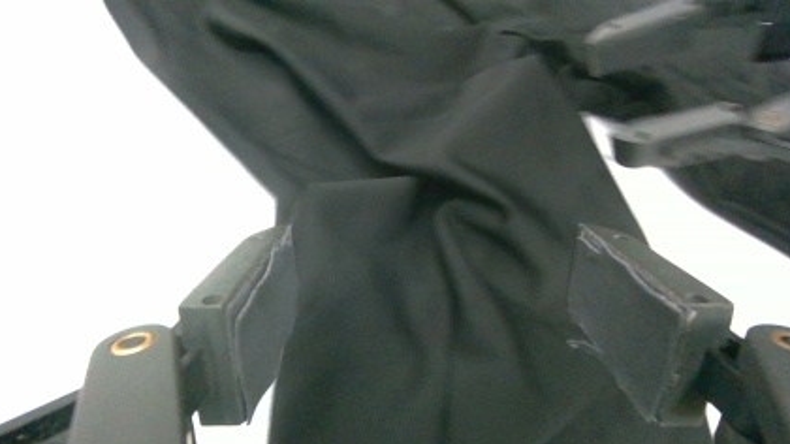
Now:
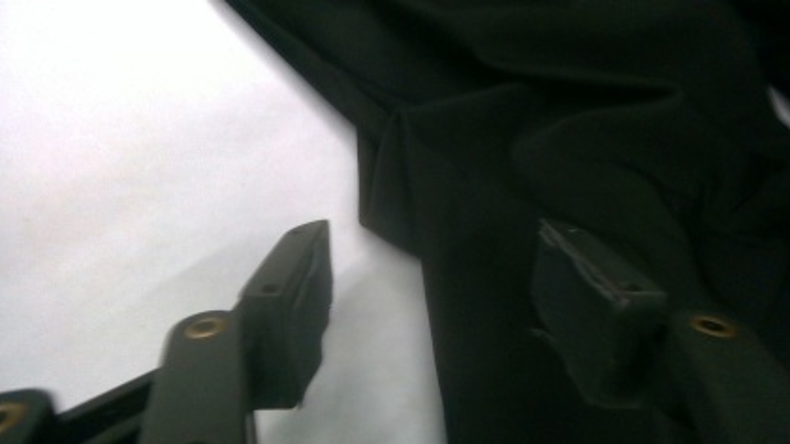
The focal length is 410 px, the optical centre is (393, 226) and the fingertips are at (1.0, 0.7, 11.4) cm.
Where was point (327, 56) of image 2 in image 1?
[247, 132]
